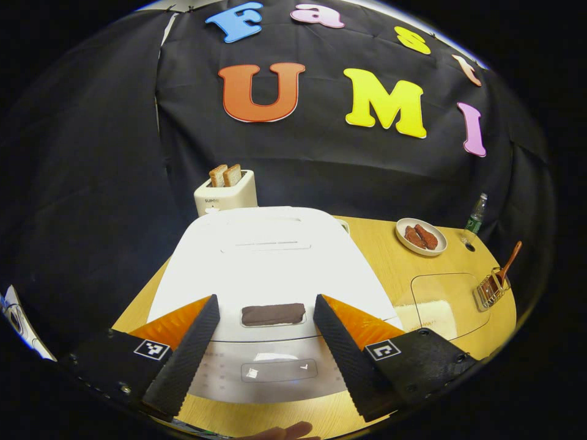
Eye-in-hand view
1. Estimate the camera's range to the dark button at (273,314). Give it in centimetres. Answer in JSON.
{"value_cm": 15.0}
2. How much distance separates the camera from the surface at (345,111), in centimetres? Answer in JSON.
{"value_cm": 56.2}
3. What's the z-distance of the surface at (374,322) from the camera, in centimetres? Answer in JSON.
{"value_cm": 10.4}
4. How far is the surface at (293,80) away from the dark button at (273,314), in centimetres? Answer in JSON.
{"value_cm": 73.5}
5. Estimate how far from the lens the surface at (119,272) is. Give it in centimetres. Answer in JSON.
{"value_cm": 49.1}
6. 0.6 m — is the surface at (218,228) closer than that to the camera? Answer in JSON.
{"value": true}
